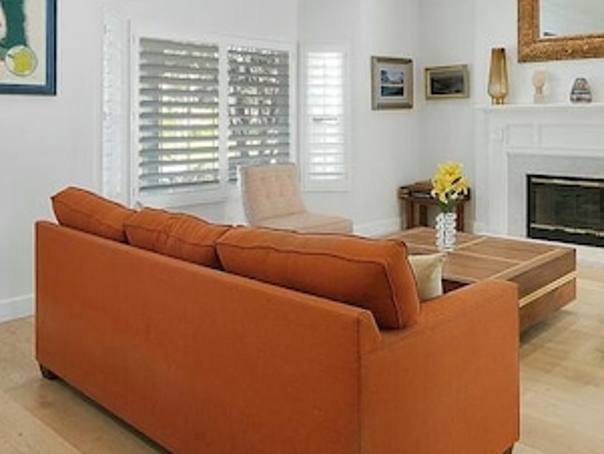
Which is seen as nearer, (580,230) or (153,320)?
(153,320)

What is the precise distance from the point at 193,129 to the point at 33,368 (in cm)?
278

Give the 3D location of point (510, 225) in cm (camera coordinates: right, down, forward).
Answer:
(211, -2, 638)

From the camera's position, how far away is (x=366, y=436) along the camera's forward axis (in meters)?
1.68

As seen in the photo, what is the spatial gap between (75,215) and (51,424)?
908 mm

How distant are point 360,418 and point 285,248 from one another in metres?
0.57

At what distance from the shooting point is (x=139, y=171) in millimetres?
5229

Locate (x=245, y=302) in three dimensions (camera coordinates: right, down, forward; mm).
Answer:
(-167, 224, 1952)

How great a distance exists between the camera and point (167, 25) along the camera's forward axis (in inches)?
211

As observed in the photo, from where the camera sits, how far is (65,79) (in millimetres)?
4309

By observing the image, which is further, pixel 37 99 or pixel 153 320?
pixel 37 99

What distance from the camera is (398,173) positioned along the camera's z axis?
284 inches

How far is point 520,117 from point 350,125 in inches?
67.1

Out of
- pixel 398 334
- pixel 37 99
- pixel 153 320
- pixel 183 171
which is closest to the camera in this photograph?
pixel 398 334

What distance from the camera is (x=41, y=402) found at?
298 cm

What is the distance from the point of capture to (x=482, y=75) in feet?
21.4

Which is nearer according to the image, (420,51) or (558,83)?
(558,83)

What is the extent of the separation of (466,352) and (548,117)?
4597mm

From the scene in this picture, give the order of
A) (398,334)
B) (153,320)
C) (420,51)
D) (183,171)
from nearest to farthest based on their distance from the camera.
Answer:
(398,334) < (153,320) < (183,171) < (420,51)

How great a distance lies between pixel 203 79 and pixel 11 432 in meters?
3.67

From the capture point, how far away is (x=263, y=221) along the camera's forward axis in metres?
5.36

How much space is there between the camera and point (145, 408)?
249 centimetres

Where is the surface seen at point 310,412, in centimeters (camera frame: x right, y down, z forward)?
(2, 51, 179)
